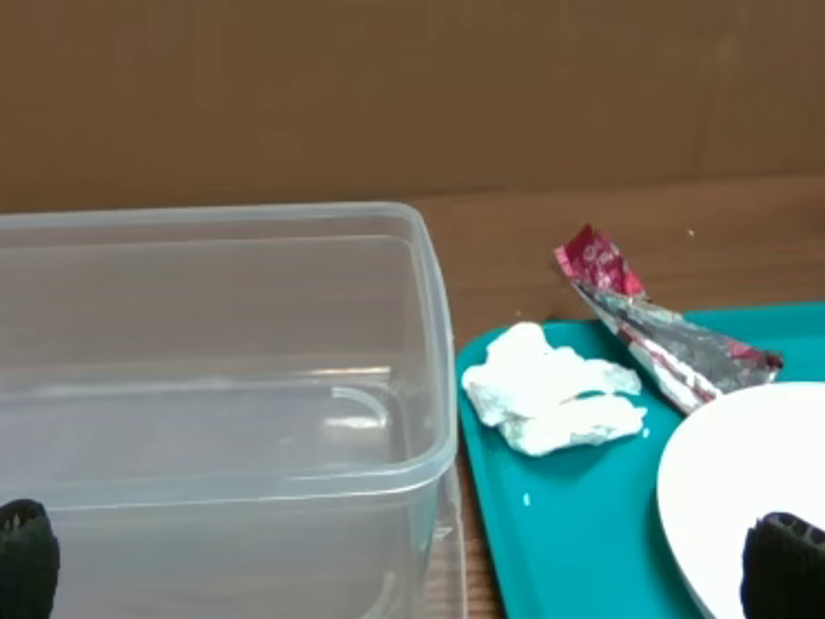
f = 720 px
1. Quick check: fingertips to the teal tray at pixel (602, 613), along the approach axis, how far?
About 118 mm.
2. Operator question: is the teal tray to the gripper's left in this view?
No.
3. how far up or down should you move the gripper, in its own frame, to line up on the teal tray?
Down 158 mm.
